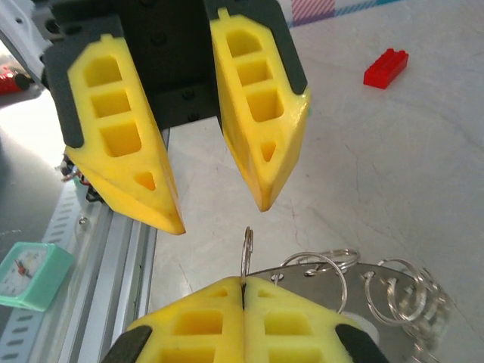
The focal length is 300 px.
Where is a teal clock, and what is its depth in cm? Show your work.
Position in the image: (34, 268)
Endpoints: (29, 308), (40, 243)
Apparent span = √((40 − 29)² + (308 − 243)²) = 66 px
Real span ≈ 6.4 cm
Depth = focal length × real span ÷ apparent span = 300 × 6.4 ÷ 66 = 29.1 cm
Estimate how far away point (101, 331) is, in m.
0.271
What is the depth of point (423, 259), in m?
0.249
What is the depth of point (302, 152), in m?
0.359
